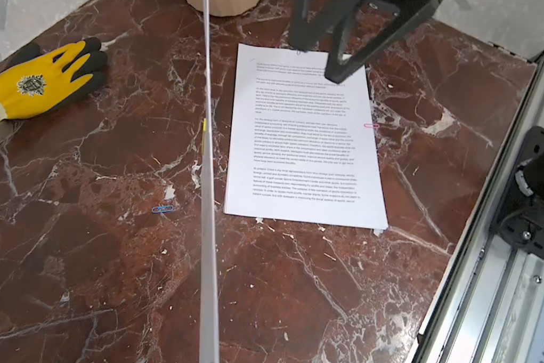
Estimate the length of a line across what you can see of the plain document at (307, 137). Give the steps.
Real span ≈ 21.3 cm
Edges: (231, 130), (375, 144)
Span in pixels = √((375 - 231)² + (144 - 130)²) = 145 px
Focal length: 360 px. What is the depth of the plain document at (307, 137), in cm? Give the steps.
Depth = focal length · real span / span in pixels = 360 · 21.3 / 145 = 52.9 cm
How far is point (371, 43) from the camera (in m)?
0.254
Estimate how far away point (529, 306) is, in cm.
42.5
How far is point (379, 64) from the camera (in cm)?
60.5
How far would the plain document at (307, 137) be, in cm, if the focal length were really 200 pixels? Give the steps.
Depth = focal length · real span / span in pixels = 200 · 21.3 / 145 = 29.4 cm
